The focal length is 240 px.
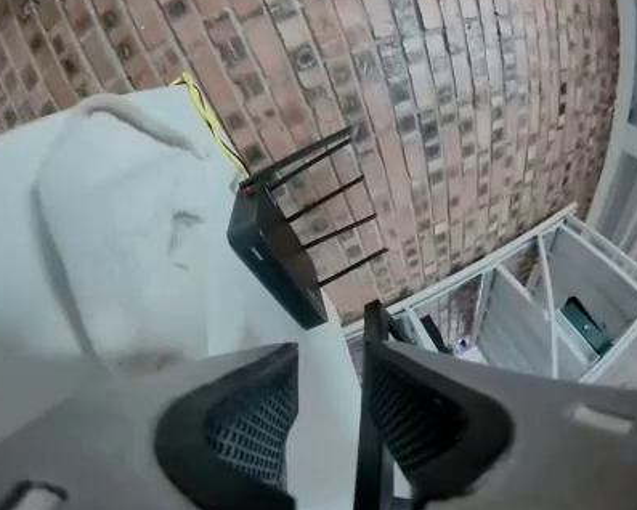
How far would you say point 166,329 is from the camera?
5.80 inches

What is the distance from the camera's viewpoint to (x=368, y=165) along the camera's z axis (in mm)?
570

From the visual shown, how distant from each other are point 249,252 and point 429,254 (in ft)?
2.373

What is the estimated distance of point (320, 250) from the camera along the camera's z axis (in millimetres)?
715

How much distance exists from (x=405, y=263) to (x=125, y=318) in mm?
830

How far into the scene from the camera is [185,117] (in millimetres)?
292

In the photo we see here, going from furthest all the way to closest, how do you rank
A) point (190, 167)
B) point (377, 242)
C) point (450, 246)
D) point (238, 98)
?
point (450, 246) → point (377, 242) → point (238, 98) → point (190, 167)

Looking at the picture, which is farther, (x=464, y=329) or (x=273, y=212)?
(x=464, y=329)

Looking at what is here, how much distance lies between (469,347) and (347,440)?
62.03 inches

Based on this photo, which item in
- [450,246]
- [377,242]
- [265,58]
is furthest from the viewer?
[450,246]

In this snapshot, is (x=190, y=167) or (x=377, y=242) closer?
(x=190, y=167)

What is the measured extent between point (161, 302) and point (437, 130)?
66.9 centimetres

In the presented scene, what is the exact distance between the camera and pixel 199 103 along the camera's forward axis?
34.3 cm

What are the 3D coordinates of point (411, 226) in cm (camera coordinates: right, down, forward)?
(29.5, -8.6, 73.1)

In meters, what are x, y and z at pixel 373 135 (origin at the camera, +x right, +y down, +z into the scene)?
(0.128, -0.283, 0.521)

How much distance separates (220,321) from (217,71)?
45.3 cm

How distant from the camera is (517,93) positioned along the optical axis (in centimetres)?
48.9

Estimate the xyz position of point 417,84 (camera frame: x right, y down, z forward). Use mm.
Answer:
(229, -395, 453)

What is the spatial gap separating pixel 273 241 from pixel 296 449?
9.87 inches

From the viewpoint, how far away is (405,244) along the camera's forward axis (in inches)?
30.54

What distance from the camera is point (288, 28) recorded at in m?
0.345

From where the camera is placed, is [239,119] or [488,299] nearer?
[239,119]

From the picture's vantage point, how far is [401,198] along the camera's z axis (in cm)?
65.4
